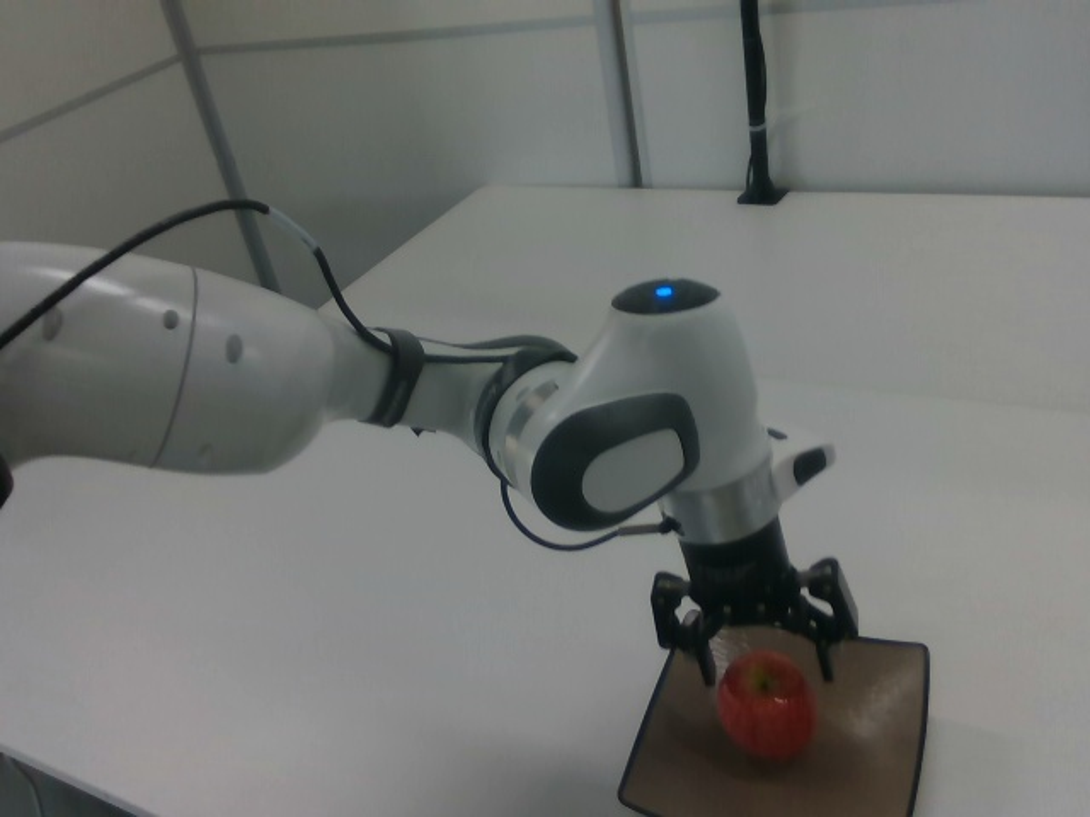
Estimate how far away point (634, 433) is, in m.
0.62
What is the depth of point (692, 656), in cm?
81.9
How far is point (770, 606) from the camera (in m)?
0.76
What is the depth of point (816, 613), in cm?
78.6
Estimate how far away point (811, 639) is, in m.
0.77
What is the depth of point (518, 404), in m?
0.66
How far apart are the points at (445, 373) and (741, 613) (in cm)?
29.0
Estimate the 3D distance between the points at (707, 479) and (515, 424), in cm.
13.4
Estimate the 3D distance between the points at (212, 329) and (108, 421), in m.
0.07
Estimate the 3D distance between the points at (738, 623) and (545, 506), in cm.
23.1
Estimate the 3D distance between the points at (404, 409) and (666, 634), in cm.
28.2
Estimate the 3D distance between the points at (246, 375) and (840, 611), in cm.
46.6
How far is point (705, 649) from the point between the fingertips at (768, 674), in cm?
5.4
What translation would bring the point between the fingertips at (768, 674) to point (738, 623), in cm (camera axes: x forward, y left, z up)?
-3.7, 3.1, 4.8
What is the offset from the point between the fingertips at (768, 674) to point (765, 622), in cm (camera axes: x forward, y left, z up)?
-4.4, 1.2, 5.1
